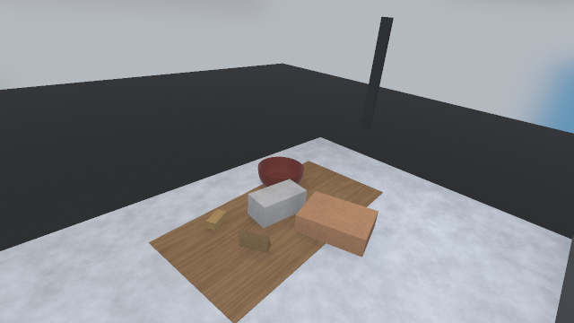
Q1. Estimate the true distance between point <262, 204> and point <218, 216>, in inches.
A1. 4.8

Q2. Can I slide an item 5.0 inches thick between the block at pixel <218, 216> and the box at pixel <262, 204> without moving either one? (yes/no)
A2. no

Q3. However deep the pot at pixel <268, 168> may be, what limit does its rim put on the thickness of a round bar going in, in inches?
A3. 5.6

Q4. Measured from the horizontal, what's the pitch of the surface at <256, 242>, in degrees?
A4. 90

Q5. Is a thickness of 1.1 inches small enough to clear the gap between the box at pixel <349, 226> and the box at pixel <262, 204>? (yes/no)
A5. no

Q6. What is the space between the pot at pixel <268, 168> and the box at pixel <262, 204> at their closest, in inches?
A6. 0.6

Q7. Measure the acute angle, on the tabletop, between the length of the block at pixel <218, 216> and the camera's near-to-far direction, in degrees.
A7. 17

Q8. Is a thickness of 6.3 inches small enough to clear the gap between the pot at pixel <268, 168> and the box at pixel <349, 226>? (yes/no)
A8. no

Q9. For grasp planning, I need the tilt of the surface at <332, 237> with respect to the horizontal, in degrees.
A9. 90

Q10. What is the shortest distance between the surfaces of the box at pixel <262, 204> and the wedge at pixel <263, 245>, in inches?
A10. 2.0

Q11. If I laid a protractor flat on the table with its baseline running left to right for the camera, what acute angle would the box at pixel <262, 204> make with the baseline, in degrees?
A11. 39

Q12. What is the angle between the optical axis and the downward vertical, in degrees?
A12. 63

